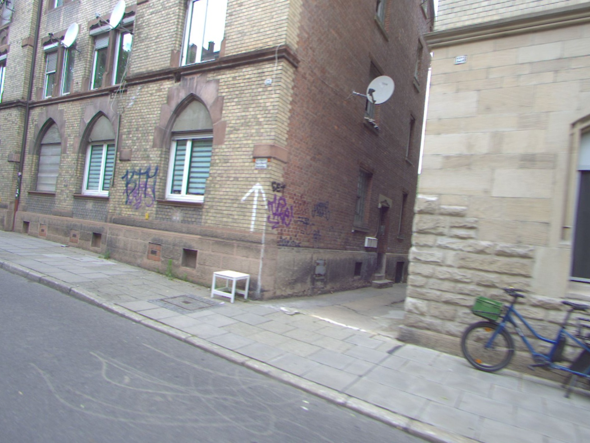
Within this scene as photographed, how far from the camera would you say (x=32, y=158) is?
13.7 meters

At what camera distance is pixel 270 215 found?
24.6 ft

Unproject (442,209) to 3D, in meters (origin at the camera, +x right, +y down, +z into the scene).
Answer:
(2.27, -0.18, 5.50)

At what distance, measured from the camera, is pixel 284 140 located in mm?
7718

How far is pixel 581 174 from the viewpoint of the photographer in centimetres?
478

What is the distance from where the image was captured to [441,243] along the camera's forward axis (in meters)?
5.46

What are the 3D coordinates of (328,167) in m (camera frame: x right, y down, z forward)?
(0.88, -1.34, 9.48)

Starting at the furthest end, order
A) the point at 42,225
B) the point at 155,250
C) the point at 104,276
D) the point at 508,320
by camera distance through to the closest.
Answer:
the point at 42,225, the point at 155,250, the point at 104,276, the point at 508,320

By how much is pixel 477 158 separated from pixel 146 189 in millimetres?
7799

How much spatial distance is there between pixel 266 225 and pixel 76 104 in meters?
8.98

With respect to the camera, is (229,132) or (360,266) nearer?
(229,132)

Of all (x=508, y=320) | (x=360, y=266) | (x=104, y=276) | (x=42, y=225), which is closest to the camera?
(x=508, y=320)

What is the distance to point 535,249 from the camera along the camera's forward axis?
4.81 meters

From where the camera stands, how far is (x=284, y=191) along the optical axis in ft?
25.7

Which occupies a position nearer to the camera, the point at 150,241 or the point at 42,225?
the point at 150,241

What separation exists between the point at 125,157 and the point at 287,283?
5.70 m

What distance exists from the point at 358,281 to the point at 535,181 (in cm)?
718

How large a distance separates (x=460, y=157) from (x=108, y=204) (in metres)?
9.64

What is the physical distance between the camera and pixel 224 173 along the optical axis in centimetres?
812

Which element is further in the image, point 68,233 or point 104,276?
point 68,233

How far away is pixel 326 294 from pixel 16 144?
1279 cm

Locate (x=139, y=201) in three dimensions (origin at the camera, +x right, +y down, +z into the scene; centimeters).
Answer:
(-405, -49, 966)

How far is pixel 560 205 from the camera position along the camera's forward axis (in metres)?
4.71
